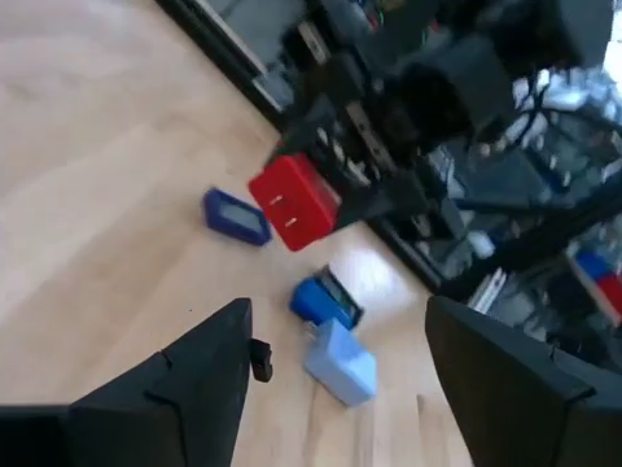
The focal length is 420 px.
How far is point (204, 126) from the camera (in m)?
0.43
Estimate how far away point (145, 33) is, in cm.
44.8
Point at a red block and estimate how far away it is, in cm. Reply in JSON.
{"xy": [290, 192], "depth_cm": 21.5}
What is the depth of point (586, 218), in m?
0.57
